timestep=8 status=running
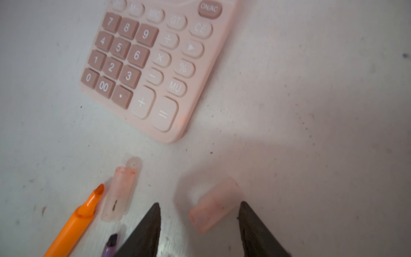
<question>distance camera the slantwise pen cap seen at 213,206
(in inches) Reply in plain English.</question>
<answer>About 4.0 inches.</answer>
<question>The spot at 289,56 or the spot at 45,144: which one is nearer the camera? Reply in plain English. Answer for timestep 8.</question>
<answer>It's the spot at 289,56.</answer>
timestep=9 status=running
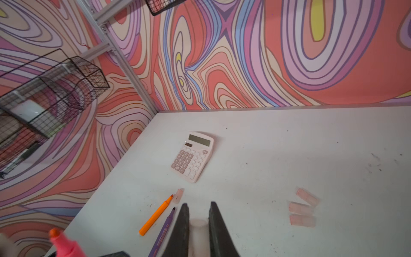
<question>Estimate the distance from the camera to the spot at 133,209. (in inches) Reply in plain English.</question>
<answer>About 17.6 inches.</answer>
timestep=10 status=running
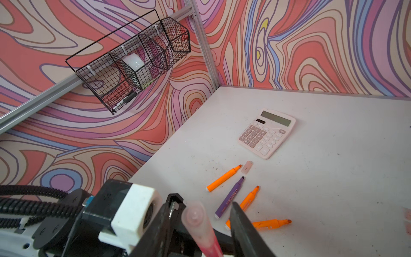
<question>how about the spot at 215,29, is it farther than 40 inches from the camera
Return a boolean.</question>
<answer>false</answer>
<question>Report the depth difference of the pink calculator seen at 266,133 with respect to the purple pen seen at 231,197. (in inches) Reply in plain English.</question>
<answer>Around 2.9 inches, I think.</answer>
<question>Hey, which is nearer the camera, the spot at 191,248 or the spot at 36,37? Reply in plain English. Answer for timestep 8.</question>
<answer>I'd say the spot at 191,248.</answer>
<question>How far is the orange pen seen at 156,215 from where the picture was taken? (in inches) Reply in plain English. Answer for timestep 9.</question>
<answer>That's 15.5 inches.</answer>
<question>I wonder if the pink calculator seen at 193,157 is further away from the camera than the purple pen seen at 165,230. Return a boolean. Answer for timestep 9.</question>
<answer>true</answer>
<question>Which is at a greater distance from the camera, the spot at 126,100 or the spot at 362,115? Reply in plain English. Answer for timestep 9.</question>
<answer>The farther one is the spot at 126,100.</answer>
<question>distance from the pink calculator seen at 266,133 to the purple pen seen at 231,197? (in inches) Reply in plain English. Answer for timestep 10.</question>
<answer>Around 8.4 inches, point to point.</answer>
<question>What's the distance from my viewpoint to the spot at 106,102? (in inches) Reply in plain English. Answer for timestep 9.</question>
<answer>Estimated at 26.2 inches.</answer>
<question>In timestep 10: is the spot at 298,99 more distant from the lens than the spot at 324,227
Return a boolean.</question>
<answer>true</answer>
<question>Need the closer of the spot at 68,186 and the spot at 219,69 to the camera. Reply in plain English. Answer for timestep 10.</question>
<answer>The spot at 68,186 is the nearer one.</answer>
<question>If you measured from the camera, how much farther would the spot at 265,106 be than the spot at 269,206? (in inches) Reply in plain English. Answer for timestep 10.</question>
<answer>The gap is 9.1 inches.</answer>
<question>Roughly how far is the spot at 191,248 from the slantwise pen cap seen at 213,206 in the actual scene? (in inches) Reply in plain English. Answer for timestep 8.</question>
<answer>It comes to 1.2 inches.</answer>
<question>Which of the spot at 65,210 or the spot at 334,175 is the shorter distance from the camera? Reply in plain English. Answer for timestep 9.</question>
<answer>Going with the spot at 334,175.</answer>
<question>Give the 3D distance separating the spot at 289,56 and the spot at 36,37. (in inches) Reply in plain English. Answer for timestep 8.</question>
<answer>They're about 12.0 inches apart.</answer>
